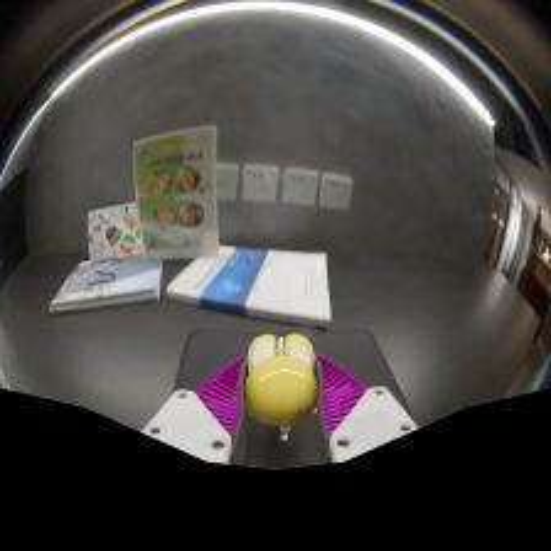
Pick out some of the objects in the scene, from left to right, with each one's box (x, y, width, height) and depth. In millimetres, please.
- white and blue book: [49, 256, 113, 56]; 399 mm
- white patterned card: [89, 202, 56, 59]; 481 mm
- white and blue book: [167, 246, 165, 81]; 409 mm
- black mouse pad: [175, 330, 233, 140]; 272 mm
- white wall socket: [216, 162, 23, 40]; 500 mm
- white wall socket: [241, 165, 39, 37]; 514 mm
- white wall socket: [283, 167, 37, 40]; 528 mm
- white wall socket: [320, 172, 34, 40]; 542 mm

